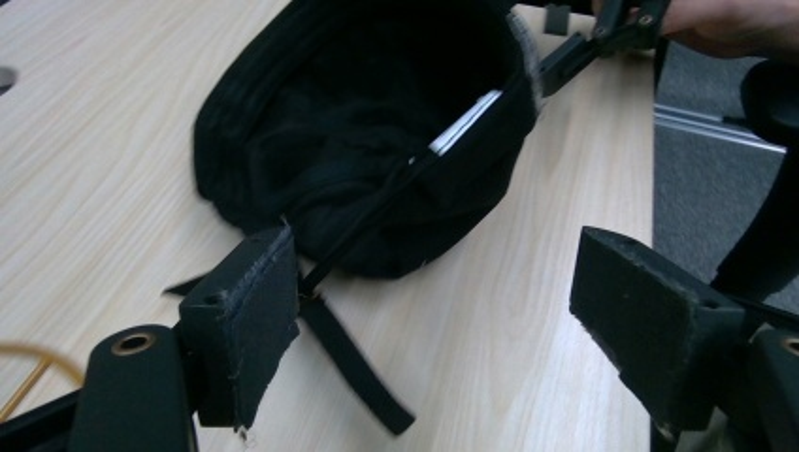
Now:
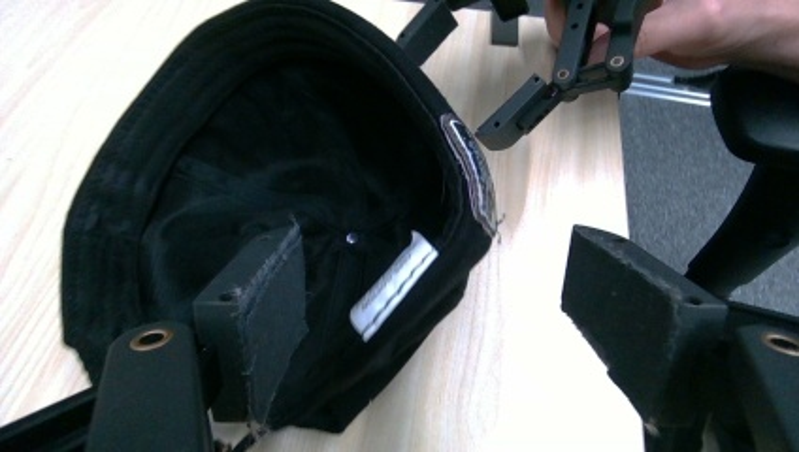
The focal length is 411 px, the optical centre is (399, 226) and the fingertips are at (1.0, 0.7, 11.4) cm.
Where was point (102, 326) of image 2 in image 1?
[223, 186]
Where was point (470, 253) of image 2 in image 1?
[519, 111]
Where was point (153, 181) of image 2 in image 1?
[260, 101]
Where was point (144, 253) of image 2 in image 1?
[246, 156]
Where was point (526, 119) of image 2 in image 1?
[567, 68]
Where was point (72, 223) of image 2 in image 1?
[200, 121]
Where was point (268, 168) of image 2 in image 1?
[349, 105]
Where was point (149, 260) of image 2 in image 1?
[249, 162]
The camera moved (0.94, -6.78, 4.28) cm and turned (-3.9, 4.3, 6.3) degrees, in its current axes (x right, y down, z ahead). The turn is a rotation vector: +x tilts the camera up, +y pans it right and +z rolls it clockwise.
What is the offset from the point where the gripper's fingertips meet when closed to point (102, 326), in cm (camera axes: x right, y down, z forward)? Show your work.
Match in image 1: (223, 186)
Lens distortion: small
With the camera's turn undone = (223, 186) rotated by (3.9, -4.3, -6.3) degrees = (179, 178)
Parallax in y = 178 − 326 = -148 px
Pixels from centre = 178 − 226 = -48 px
Depth = (focal length × move down − pixels from centre × move ahead) ÷ parallax = (411 × (-6.78) − (-48) × 4.28) ÷ (-148) = (-2786.58 − (-205.44)) ÷ (-148) = -2581.14 ÷ (-148) = 17.4 cm
Right of the camera = (x − centre x) × depth ÷ focal length = (102 − 399) × 17.4 ÷ 411 = -12.6 cm
Down from the camera = (y − centre y) × depth ÷ focal length = (326 − 226) × 17.4 ÷ 411 = 4.2 cm
Offset = (right, down, depth) − fingertips = (-12.6, 4.2, 17.4) − (1.0, 0.7, 11.4) = (-13.6, 3.5, 6.0) cm
Would the fingertips close on that exact spot? no
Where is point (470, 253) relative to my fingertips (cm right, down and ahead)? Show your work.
Match in image 1: (519, 111)
Lens distortion: small
With the camera's turn undone = (519, 111) rotated by (3.9, -4.3, -6.3) degrees = (474, 72)
Parallax in y = 72 − 253 = -181 px
Pixels from centre = 72 − 226 = -154 px
Depth = (focal length × move down − pixels from centre × move ahead) ÷ parallax = (411 × (-6.78) − (-154) × 4.28) ÷ (-181) = (-2786.58 − (-659.12)) ÷ (-181) = -2127.46 ÷ (-181) = 11.8 cm
Right of the camera = (x − centre x) × depth ÷ focal length = (470 − 399) × 11.8 ÷ 411 = 2.0 cm
Down from the camera = (y − centre y) × depth ÷ focal length = (253 − 226) × 11.8 ÷ 411 = 0.8 cm
Offset = (right, down, depth) − fingertips = (2.0, 0.8, 11.8) − (1.0, 0.7, 11.4) = (1.0, 0.1, 0.4) cm
Would the fingertips close on that exact spot? yes
